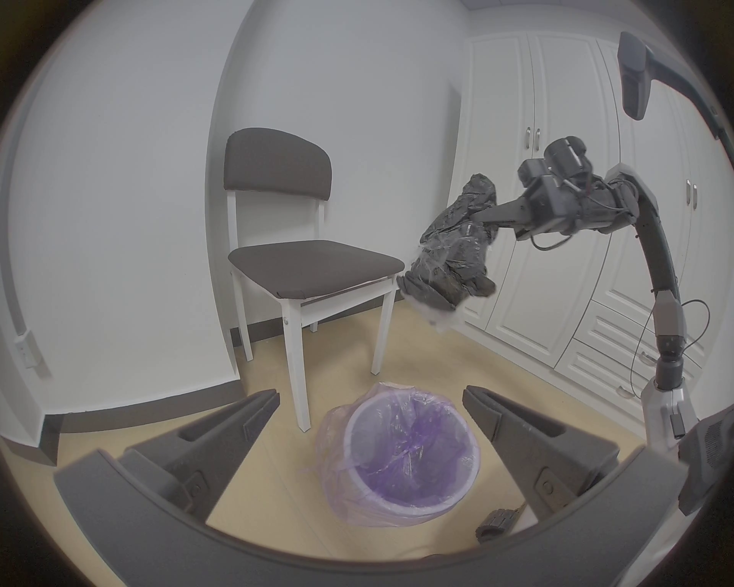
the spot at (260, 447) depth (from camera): 0.40 metres
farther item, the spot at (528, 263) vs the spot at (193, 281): the spot at (528, 263)
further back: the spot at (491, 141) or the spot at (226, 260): the spot at (491, 141)
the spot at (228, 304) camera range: 0.66 metres
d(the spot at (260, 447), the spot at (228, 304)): 0.51 metres
